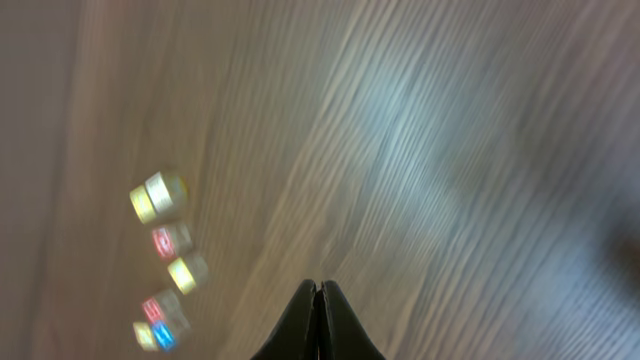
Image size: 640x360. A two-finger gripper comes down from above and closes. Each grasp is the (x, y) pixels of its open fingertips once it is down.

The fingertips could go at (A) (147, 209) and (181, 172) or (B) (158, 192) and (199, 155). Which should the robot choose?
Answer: A

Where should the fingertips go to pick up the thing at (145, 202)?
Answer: [[140, 184], [191, 202]]

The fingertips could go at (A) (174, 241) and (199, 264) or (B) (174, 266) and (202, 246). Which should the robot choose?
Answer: B

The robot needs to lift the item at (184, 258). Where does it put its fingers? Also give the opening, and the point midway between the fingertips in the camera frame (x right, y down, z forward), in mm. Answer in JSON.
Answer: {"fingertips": [[172, 219], [206, 281]], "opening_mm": 90, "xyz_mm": [-162, 91, 410]}

